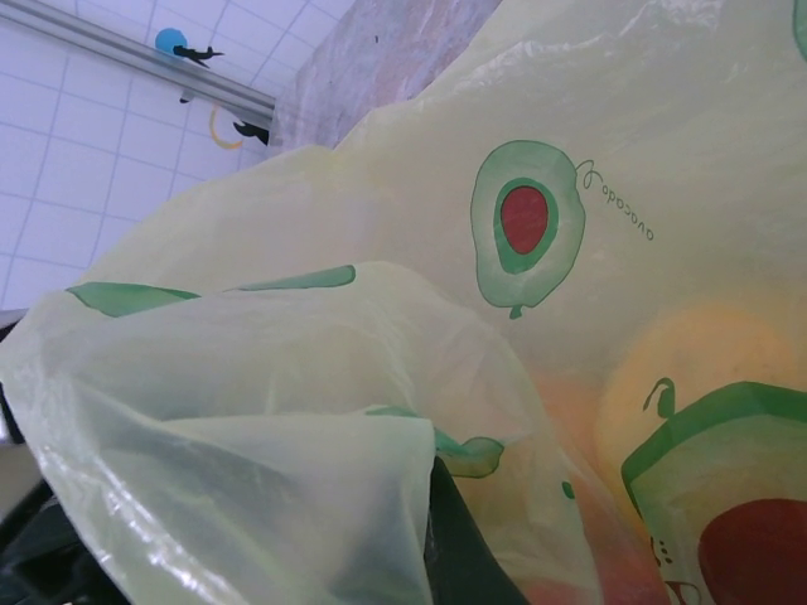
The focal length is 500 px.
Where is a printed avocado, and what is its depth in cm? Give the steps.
Position in the image: (527, 214)
Edges: (528, 141), (528, 305)
Span in pixels = 305 - 141 = 164 px
Actual span ~ 8.2 cm
Distance from the camera = focal length * actual span / span in pixels = 500 * 8.2 / 164 = 25.0 cm
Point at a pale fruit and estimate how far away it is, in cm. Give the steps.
Position in the image: (710, 345)
Edges: (600, 470), (762, 318)
Span in pixels = sqrt((762 - 600)**2 + (470 - 318)**2) = 222 px
Actual span ~ 7.6 cm
Distance from the camera = focal length * actual span / span in pixels = 500 * 7.6 / 222 = 17.1 cm
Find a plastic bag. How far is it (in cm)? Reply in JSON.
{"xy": [595, 182], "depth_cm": 21.7}
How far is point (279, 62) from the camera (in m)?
0.727
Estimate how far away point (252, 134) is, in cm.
83.9
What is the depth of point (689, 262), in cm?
18.3
